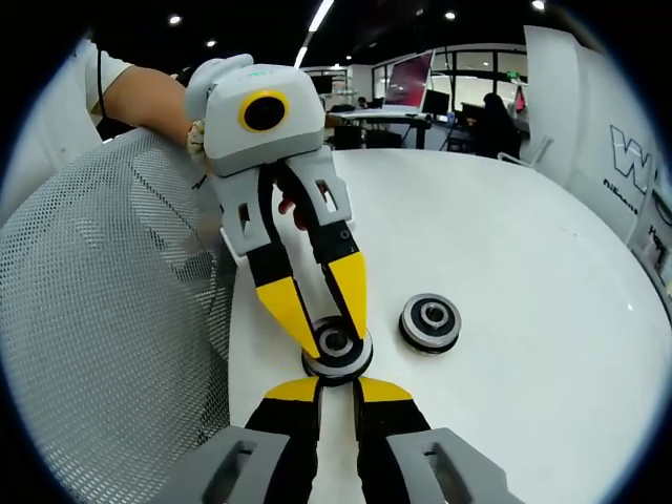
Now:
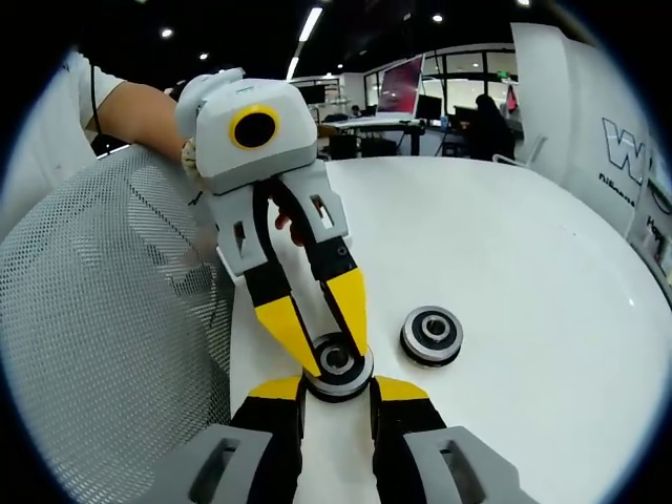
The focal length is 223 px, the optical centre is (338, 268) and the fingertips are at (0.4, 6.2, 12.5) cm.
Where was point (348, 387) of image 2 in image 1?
[346, 370]
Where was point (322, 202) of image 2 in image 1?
[327, 186]
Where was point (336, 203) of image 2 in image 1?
[341, 188]
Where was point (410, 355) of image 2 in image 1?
[408, 341]
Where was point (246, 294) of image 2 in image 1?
[248, 275]
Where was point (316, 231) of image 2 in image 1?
[320, 215]
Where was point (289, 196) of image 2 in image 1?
[294, 180]
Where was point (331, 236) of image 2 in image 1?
[334, 220]
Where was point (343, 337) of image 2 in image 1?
[343, 320]
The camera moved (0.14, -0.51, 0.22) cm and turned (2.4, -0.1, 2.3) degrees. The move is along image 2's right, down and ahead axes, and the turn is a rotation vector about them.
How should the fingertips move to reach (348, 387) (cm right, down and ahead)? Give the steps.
In image 1: (346, 370)
Lens distortion: small
Without the rotation = (346, 370) rotated by (-2.4, 0.1, -2.3) degrees = (351, 381)
Parallax in y = 381 − 387 = -6 px, too small to triangulate
Estimated depth ≈ 11.0 cm
Right of the camera ≈ 0.5 cm
Down from the camera ≈ 6.6 cm
From the fingertips = (right, down, depth) − fingertips = (0.5, 6.6, 11.0) − (0.4, 6.2, 12.5) = (0.1, 0.4, -1.5) cm
Between the fingers? yes
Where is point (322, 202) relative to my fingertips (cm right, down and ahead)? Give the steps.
In image 1: (327, 186)
Lens distortion: small
Without the rotation = (327, 186) rotated by (-2.4, 0.1, -2.3) degrees = (324, 197)
Parallax in y = 197 − 202 = -5 px, too small to triangulate
Estimated depth ≈ 13.8 cm
Right of the camera = (x − centre x) × depth ÷ focal length = (322 − 338) × 13.8 ÷ 223 = -1.0 cm
Down from the camera = (y − centre y) × depth ÷ focal length = (202 − 268) × 13.8 ÷ 223 = -4.1 cm
From the fingertips = (right, down, depth) − fingertips = (-1.0, -4.1, 13.8) − (0.4, 6.2, 12.5) = (-1.4, -10.3, 1.3) cm
Between the fingers? no
